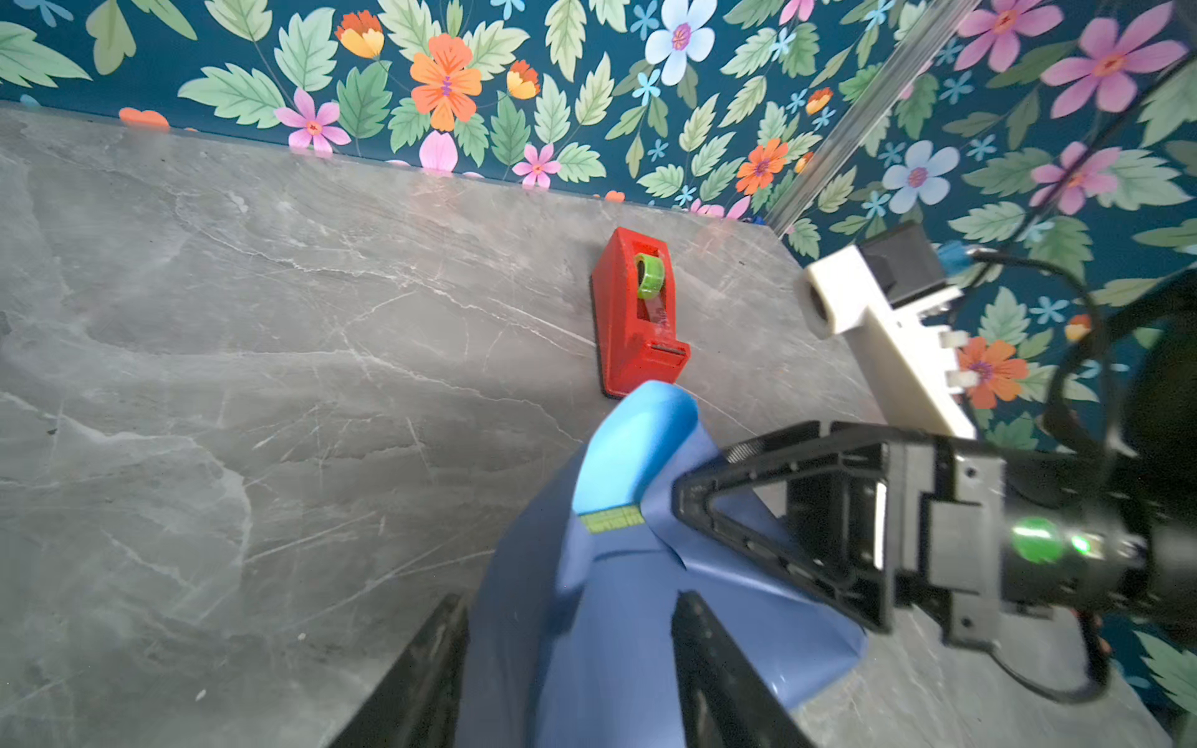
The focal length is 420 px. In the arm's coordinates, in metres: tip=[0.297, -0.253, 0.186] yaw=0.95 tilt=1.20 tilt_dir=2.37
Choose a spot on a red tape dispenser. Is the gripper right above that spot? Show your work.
Red tape dispenser: pixel (642, 354)
Going straight down, the gripper lands at: (447, 703)
Error right in the picture ≈ 0.105 m
Error up in the picture ≈ 0.212 m
Picture right, in the arm's axes = (cos(yaw), sin(yaw)) = (cos(0.95), sin(0.95)) = (0.582, 0.813)
Picture up, in the arm's axes = (-sin(yaw), cos(yaw)) = (-0.813, 0.582)
Move = error right · picture right + error up · picture up = 0.105 · (0.582, 0.813) + 0.212 · (-0.813, 0.582) = (-0.111, 0.209) m
Target = tip + move = (0.297, -0.253) + (-0.111, 0.209) = (0.186, -0.044) m
Distance to move = √((-0.111)² + 0.209²) = 0.237 m
Lined up (within 0.02 m)? 0.237 ≥ 0.02, so no
